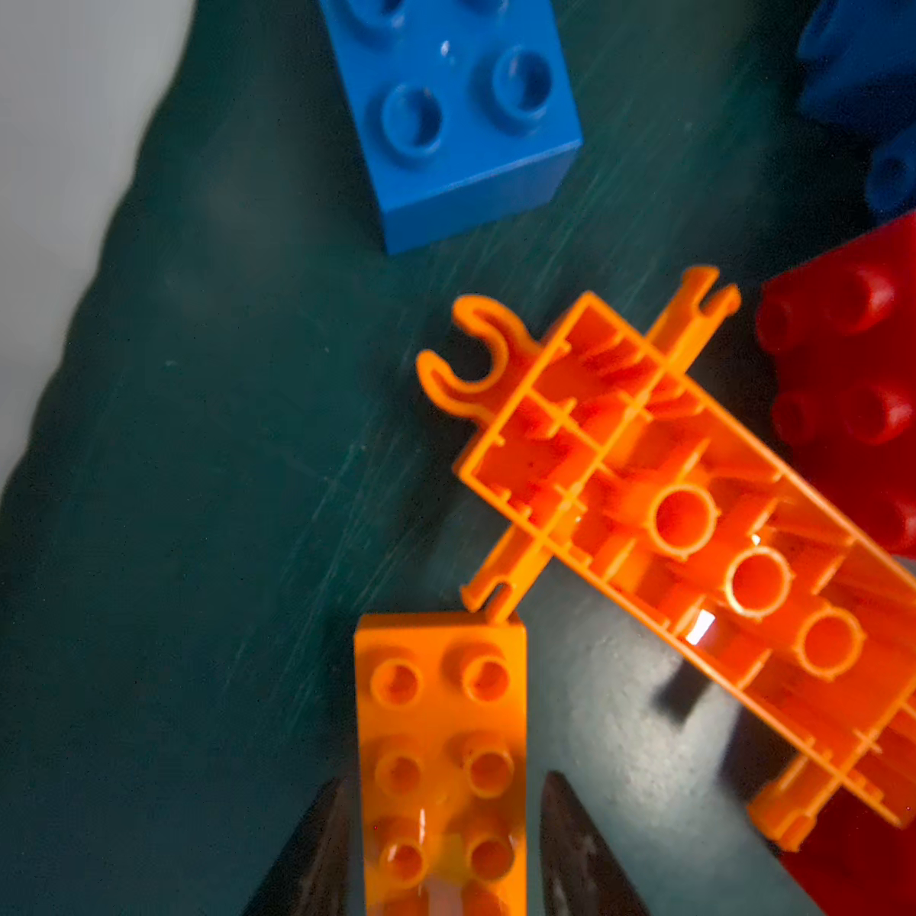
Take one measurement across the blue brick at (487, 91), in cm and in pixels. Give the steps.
Real size ≈ 3.1 cm
Opposite edges: (356, 126), (566, 70)
Size in pixels = sqrt((566 - 356)^2 + (126 - 70)^2) = 217 px
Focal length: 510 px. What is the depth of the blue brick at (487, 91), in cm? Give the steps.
Distance from the camera = focal length * real size / size in pixels = 510 * 3.1 / 217 = 7.3 cm
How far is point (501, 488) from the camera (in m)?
0.084
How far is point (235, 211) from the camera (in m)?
0.092
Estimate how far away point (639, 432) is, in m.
0.085
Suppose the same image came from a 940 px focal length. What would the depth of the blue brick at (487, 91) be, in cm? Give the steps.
Distance from the camera = focal length * real size / size in pixels = 940 * 3.1 / 217 = 13.4 cm
